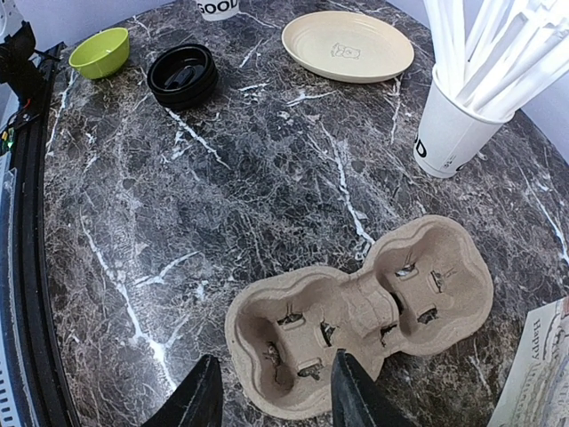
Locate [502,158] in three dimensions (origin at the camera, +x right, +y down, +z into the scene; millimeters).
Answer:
(297, -73, 319)

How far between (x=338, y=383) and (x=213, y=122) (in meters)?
0.331

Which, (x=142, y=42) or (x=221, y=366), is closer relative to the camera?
(x=221, y=366)

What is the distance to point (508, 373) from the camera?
0.206m

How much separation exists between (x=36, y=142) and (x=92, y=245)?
0.245m

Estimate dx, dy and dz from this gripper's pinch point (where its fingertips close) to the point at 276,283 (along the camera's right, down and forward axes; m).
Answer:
(0.000, -0.002, 0.123)

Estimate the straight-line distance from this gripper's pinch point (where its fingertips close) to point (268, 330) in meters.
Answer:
0.150

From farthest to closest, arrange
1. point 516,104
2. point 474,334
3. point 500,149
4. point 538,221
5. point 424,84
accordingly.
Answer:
point 424,84 → point 500,149 → point 538,221 → point 474,334 → point 516,104

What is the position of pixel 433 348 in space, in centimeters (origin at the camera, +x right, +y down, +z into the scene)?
(11.6, 9.9, 19.0)

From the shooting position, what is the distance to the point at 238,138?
341 millimetres

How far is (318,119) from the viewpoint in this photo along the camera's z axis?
1.150 ft

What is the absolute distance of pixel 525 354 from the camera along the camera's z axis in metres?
0.197

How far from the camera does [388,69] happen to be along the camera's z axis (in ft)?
1.249

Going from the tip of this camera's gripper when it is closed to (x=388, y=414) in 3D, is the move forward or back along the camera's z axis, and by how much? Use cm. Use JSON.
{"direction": "back", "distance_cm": 3.6}

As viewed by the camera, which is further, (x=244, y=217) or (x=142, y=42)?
(x=142, y=42)

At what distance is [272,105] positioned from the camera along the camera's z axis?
1.197ft

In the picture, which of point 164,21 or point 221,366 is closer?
point 221,366

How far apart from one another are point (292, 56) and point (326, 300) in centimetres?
31.6

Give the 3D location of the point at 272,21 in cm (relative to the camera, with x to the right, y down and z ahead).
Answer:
(-0.7, -34.5, 47.3)

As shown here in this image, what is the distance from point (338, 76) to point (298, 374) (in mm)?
336

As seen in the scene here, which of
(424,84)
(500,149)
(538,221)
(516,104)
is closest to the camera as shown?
(516,104)

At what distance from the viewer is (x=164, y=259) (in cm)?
27.7

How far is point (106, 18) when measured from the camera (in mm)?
548

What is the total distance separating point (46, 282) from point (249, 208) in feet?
0.804

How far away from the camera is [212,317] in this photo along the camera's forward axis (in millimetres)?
251

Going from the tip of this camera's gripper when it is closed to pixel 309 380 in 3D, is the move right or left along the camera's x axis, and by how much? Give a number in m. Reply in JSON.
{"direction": "right", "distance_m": 0.025}

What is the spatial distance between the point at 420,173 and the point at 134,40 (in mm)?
551
